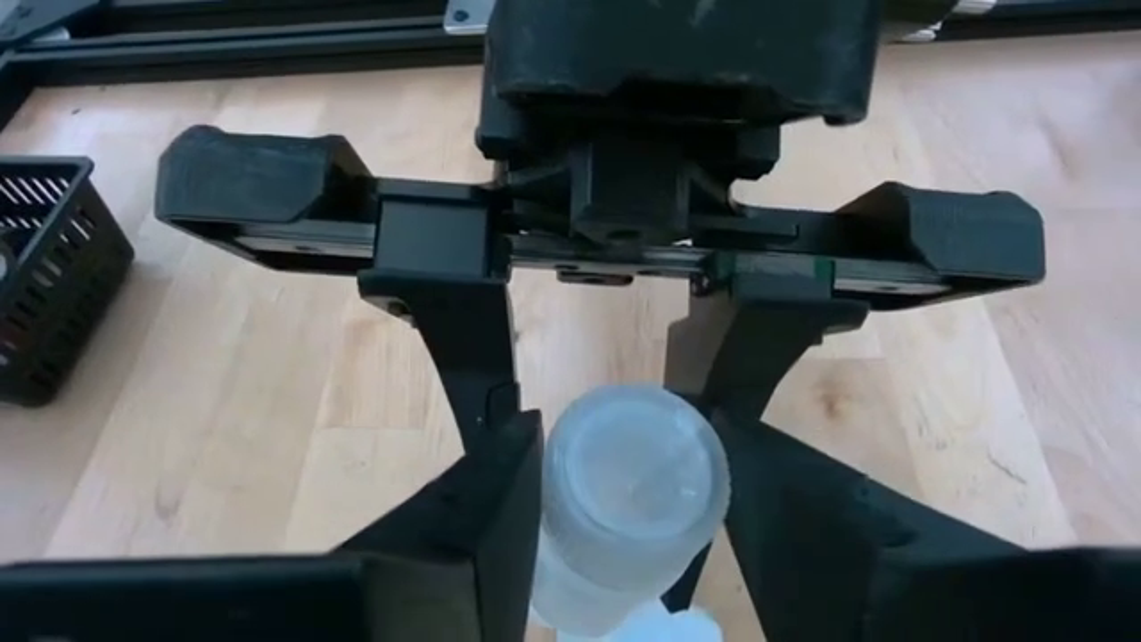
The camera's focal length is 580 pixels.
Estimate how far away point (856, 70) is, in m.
0.069
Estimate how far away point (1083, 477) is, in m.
0.198
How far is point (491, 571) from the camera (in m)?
0.066
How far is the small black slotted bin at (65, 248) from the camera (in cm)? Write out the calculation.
Physical span: about 9.5 cm
Opposite edges: (66, 159), (66, 377)
Span in the image = 377 - 159 = 218 px
Distance from the camera = focal length * physical span / span in the image = 580 * 9.5 / 218 = 25.3 cm
